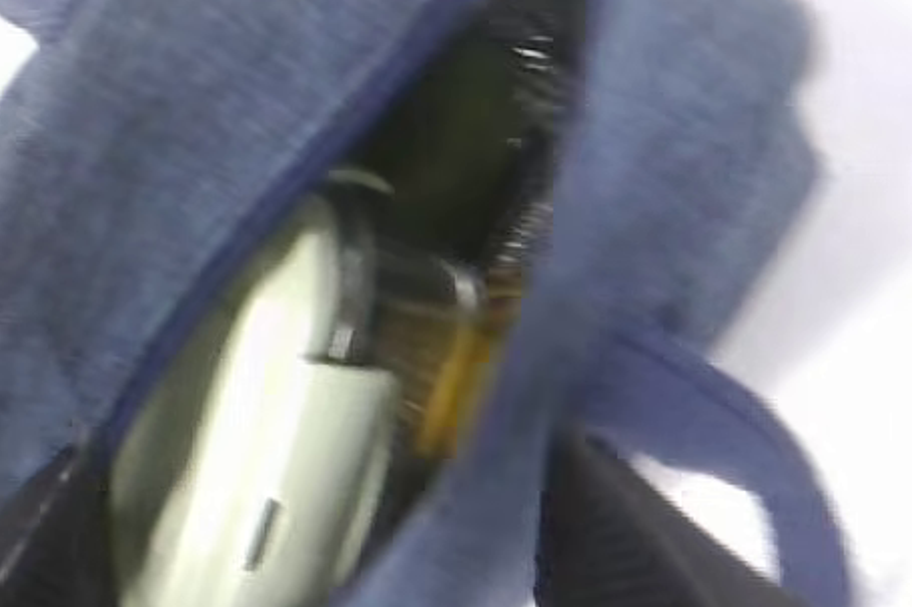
Q1. What's the spacing between the jaw tips and the bag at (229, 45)? Tell me briefly.
A1. Distance from the fingertips to the bag: 8.3 centimetres.

